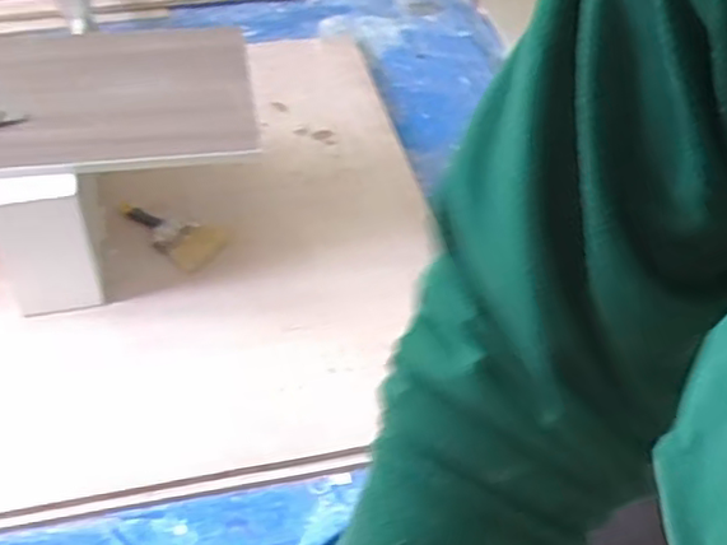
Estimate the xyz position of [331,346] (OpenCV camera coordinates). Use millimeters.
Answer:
(-56, 131, 1401)

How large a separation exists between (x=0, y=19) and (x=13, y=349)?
107.6 centimetres

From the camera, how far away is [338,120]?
180.8 cm

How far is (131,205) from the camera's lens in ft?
5.154

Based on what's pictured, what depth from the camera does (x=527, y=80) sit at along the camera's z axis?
0.833ft

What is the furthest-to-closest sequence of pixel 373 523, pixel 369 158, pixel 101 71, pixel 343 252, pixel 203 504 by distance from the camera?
pixel 369 158 > pixel 343 252 > pixel 101 71 > pixel 203 504 > pixel 373 523

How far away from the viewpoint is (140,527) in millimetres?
1194

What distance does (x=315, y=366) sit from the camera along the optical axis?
54.21 inches

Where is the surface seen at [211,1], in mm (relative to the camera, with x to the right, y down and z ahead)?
(-399, -713, 2093)

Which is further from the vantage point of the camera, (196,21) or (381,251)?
(196,21)

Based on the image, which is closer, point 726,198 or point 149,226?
point 726,198

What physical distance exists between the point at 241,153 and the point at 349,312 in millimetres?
344

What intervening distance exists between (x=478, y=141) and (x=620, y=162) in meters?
0.071

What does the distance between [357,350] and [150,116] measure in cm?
53.7

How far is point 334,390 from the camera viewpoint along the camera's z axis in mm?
1337

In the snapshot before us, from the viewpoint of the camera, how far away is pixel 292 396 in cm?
134.4

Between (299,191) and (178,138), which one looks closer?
(178,138)

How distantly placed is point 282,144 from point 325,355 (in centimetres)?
53.9

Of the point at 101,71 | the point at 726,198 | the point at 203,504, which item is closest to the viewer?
the point at 726,198

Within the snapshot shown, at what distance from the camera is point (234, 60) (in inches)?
58.02

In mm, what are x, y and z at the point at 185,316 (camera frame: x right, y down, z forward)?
(-317, 78, 1413)

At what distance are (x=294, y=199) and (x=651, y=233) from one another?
1391 millimetres

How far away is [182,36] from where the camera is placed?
148.0cm
